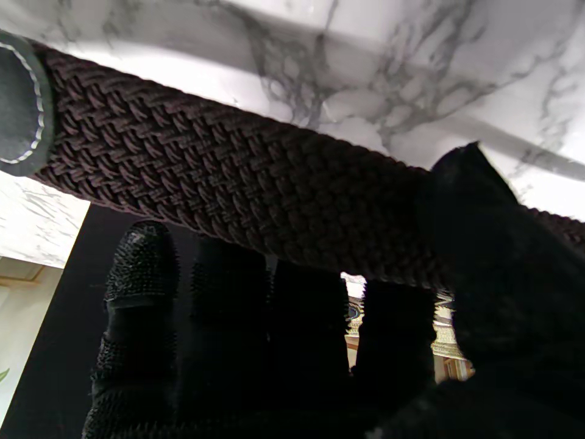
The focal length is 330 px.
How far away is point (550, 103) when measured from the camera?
103mm

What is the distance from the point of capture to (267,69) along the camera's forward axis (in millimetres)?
108

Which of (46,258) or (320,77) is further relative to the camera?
(46,258)

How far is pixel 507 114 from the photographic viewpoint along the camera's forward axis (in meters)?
0.110

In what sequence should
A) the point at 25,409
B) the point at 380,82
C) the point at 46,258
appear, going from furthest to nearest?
the point at 46,258 > the point at 25,409 > the point at 380,82

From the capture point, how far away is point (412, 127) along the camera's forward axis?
12.2 centimetres

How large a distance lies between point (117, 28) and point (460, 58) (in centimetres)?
10.2

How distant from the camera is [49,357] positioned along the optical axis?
0.532 ft

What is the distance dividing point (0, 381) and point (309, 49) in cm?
61.4

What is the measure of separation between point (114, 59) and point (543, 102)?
0.461 feet

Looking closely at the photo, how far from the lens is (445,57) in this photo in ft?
0.310

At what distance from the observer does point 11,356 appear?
1.556ft

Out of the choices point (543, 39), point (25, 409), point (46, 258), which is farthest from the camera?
point (46, 258)

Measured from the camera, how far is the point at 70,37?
10.7 centimetres

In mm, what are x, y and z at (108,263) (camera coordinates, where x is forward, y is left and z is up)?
(183, 102, -24)

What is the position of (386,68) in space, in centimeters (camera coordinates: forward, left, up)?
(10.1, -2.8, 4.6)

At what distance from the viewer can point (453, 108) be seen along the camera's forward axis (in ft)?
0.365

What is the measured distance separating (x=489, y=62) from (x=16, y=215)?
0.350 m

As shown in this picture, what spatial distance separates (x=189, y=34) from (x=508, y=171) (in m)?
0.131

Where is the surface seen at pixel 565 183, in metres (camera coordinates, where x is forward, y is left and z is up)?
(0.138, -0.114, 0.015)

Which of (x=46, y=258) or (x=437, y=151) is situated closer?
(x=437, y=151)

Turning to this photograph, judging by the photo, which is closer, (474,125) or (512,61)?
(512,61)
